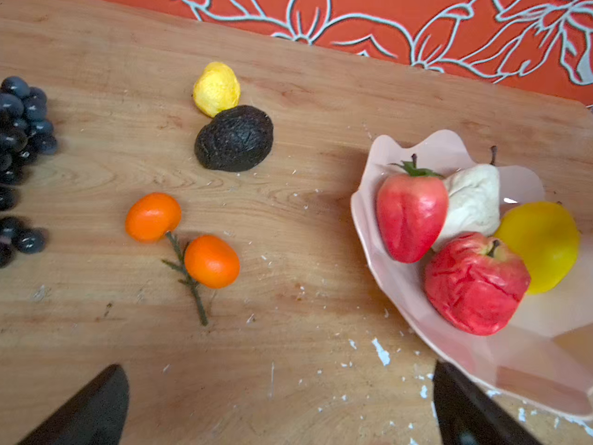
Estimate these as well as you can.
Suppose the image is rotated so its left edge becomes the top edge. Would the small yellow fruit at column 217, row 88 be below or above the red fruit at column 477, row 280?
above
From the camera's view, is the claim 'the small yellow fruit at column 217, row 88 is not left of the red fruit at column 477, row 280' mistaken?
yes
If objects in the photo were listed from top to bottom, which of the red fruit at column 477, row 280 or the dark avocado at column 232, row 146 would come later?
the red fruit
